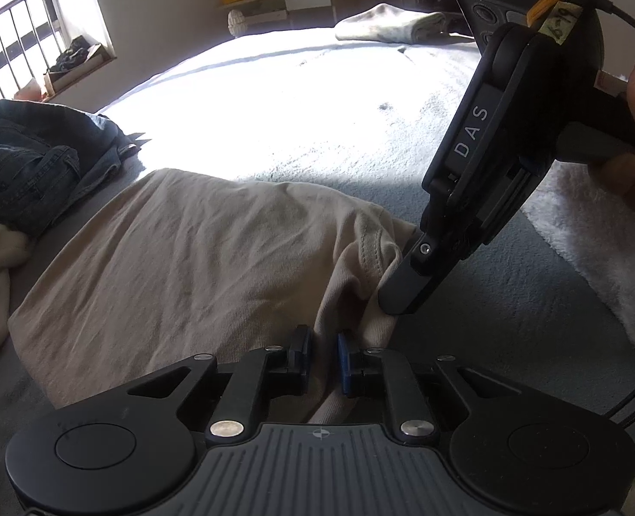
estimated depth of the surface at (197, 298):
7.0 inches
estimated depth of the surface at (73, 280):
7.7 inches
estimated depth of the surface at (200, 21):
56.7 inches
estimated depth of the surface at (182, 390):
2.9 inches
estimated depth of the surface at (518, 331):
6.6 inches
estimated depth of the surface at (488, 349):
6.5 inches
